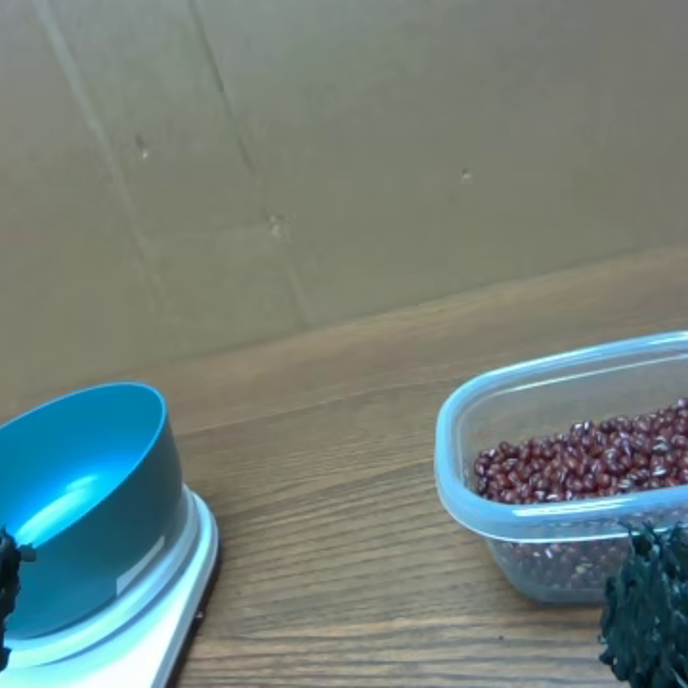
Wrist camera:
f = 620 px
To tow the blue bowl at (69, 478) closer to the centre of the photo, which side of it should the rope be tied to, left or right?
right
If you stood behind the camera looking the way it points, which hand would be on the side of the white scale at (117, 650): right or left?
left
